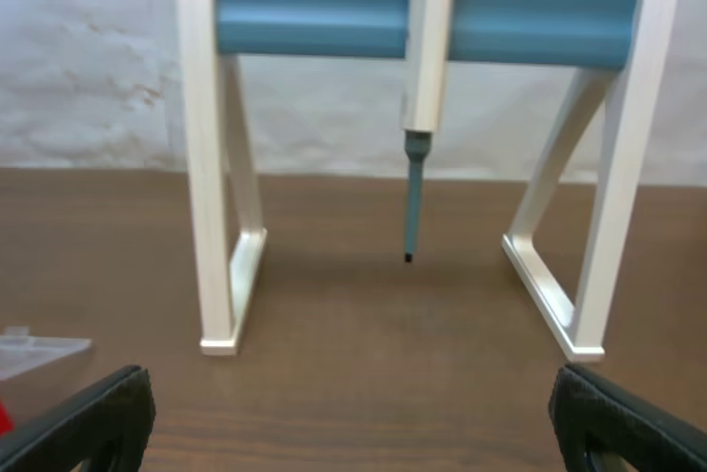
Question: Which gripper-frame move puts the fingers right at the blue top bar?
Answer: 10.1 centimetres to the right, 6.2 centimetres up and 22.4 centimetres forward in the gripper frame.

